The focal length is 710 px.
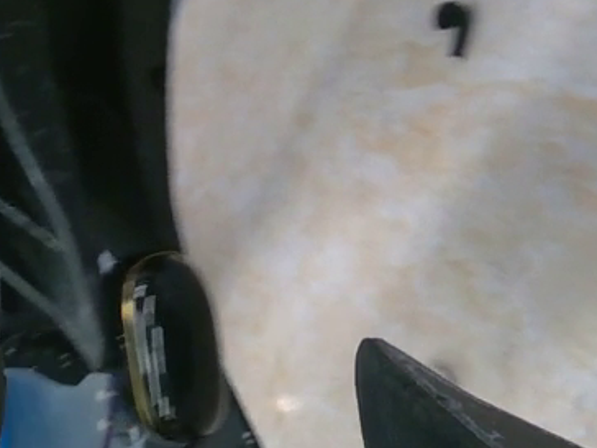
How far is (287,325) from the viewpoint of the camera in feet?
1.510

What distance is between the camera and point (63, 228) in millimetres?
191

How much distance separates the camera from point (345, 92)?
0.464 m

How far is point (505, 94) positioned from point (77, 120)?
226mm

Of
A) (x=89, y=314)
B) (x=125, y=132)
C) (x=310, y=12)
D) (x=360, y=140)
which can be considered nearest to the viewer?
(x=89, y=314)

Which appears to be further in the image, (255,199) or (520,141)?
(255,199)

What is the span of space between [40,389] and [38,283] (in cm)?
62.1

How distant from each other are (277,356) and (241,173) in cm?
14.9

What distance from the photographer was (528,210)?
0.345 meters

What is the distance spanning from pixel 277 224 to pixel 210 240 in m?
0.086

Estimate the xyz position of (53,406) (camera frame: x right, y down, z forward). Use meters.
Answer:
(-0.264, 0.196, 0.727)

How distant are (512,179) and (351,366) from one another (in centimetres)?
13.6

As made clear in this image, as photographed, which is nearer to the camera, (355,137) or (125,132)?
(125,132)

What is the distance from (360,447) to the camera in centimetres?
39.1

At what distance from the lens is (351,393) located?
0.405 meters

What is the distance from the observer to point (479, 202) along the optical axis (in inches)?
14.40

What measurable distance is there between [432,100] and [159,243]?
0.237m

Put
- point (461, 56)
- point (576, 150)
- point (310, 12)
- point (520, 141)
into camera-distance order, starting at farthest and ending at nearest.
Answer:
point (310, 12), point (461, 56), point (520, 141), point (576, 150)

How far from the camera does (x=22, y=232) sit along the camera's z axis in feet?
0.705

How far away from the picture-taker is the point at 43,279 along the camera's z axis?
212 mm

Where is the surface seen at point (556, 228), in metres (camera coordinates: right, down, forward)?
(0.112, 0.003, 0.331)

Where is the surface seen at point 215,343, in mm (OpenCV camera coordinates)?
(-22, 32, 185)

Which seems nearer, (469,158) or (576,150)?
(576,150)
